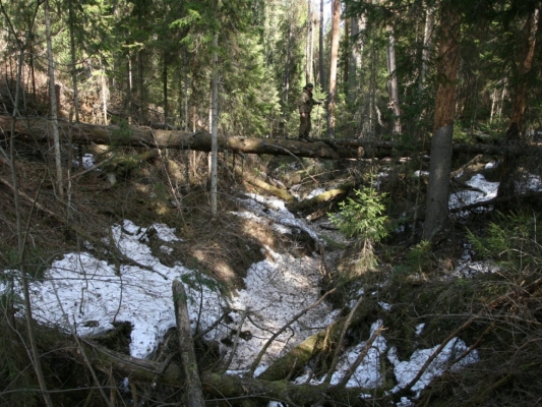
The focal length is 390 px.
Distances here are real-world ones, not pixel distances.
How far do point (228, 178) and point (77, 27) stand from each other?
7.22 metres

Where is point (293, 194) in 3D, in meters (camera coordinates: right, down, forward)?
(0.85, -0.33, 14.80)

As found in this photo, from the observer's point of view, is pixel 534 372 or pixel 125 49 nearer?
pixel 534 372

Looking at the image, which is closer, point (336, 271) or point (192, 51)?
point (336, 271)

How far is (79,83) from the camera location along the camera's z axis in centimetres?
1375

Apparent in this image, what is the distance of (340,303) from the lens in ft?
24.6

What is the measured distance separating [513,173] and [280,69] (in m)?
27.5

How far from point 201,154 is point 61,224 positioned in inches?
225

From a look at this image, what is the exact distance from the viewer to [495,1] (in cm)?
512

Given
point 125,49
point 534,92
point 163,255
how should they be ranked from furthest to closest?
1. point 125,49
2. point 163,255
3. point 534,92

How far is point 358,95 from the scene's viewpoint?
1794 cm

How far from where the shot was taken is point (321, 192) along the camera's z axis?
1321cm

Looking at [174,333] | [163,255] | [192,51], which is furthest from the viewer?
[192,51]

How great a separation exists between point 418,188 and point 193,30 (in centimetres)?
672

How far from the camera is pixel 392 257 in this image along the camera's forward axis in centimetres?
812

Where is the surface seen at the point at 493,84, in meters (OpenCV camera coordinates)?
(4.99, -2.66, 8.73)

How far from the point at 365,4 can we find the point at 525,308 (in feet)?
17.6

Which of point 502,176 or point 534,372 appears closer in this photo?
point 534,372

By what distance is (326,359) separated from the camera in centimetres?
564

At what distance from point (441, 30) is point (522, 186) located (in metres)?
4.09

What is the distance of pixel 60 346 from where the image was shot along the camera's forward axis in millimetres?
3955

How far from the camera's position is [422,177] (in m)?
10.6

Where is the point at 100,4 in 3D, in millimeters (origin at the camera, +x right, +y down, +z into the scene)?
(-4996, -5815, 11347)
